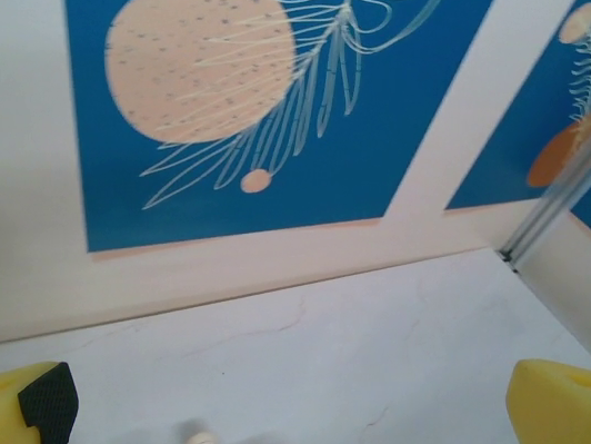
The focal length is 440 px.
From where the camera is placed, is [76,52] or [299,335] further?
[299,335]

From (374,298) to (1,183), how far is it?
1.780 feet

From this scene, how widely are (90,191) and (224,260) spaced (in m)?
0.213

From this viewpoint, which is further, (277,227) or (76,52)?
(277,227)

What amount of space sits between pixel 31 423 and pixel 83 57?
337 millimetres

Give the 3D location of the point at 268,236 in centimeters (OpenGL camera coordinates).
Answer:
(-3.7, -2.0, -59.6)

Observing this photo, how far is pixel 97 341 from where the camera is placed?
1.792 feet

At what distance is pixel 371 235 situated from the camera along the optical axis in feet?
2.282

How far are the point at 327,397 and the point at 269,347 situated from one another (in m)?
0.101

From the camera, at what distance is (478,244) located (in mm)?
870

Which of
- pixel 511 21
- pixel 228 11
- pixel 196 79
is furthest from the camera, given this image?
pixel 511 21

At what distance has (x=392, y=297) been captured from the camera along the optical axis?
0.731 m

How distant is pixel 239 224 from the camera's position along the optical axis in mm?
555

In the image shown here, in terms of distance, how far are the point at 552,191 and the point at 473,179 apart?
24.0cm

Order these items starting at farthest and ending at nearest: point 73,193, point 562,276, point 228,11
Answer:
point 562,276 → point 73,193 → point 228,11

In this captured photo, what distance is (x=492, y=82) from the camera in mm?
558

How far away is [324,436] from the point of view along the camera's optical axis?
1.751 ft

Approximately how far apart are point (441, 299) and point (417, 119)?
0.347 m

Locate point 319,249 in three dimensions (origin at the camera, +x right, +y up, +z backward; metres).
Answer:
(0.036, -0.042, -0.665)

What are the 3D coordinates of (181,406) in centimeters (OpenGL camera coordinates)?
(-13.6, -22.0, -51.5)

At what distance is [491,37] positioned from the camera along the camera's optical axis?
19.85 inches

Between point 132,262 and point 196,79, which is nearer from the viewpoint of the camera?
point 196,79

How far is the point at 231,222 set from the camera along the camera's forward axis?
54.6 centimetres
